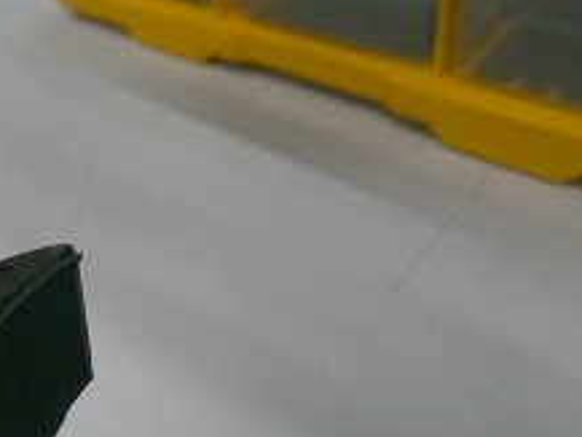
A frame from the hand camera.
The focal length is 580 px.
Depth of the surface at (218, 4) from the viewer, in meters? Just the number.
Answer:
0.289
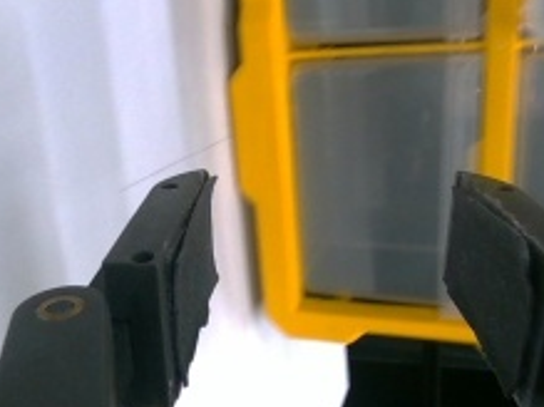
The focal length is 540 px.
Depth of the surface at (537, 338) from the viewer, in meters? Just the number.
Answer:
0.078
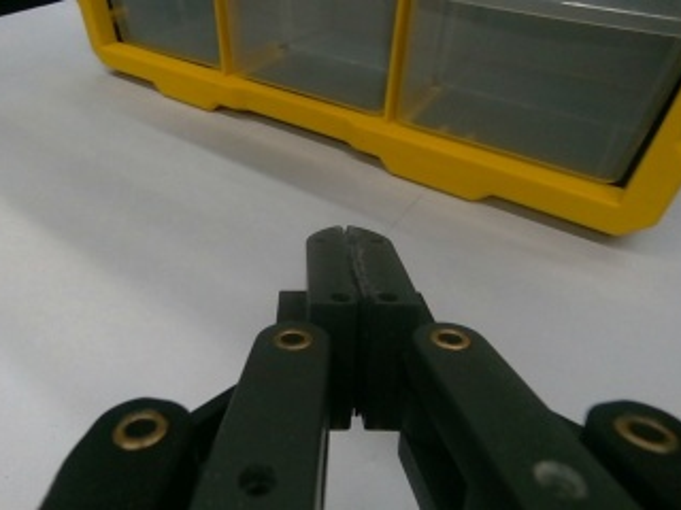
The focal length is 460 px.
Depth of the surface at (345, 92) from the viewer, in meters? Just the number.
Answer:
0.263
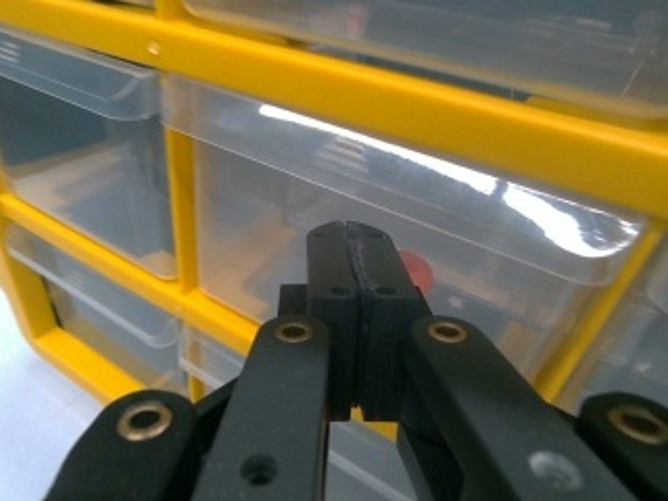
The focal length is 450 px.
Depth of the surface at (537, 224) from the viewer, in meters? Just the number.
Answer:
0.096
